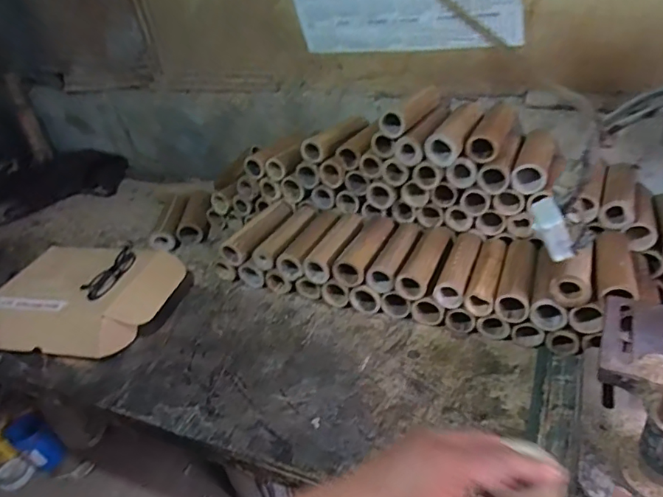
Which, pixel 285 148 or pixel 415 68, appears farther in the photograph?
pixel 285 148

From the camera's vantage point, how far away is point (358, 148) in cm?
94.7

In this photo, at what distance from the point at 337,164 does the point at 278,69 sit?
386 millimetres

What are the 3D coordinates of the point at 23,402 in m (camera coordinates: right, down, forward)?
(-0.791, 0.399, 1.339)

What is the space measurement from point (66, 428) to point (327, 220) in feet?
3.043

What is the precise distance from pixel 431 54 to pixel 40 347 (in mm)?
894

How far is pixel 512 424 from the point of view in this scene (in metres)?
0.666

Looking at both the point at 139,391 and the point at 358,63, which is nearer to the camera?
the point at 139,391

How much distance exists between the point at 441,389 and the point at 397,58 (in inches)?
25.06

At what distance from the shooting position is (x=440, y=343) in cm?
81.0

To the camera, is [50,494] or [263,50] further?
[50,494]

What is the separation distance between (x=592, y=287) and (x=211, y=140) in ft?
3.225

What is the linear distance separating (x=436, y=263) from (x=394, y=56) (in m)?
0.430

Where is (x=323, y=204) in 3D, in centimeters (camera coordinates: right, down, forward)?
(-1.6, -9.4, 106.4)

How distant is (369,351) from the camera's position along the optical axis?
81.5 cm

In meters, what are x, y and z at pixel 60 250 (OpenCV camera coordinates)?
(-0.549, 0.004, 1.049)

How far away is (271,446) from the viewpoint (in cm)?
69.4

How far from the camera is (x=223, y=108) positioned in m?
1.245

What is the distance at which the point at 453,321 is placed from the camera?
83.7cm

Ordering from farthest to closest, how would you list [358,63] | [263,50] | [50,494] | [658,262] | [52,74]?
[52,74], [50,494], [263,50], [358,63], [658,262]

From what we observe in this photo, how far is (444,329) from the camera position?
0.836m

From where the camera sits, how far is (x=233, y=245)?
977 millimetres

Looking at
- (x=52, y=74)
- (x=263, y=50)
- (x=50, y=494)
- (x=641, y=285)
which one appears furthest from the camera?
(x=52, y=74)
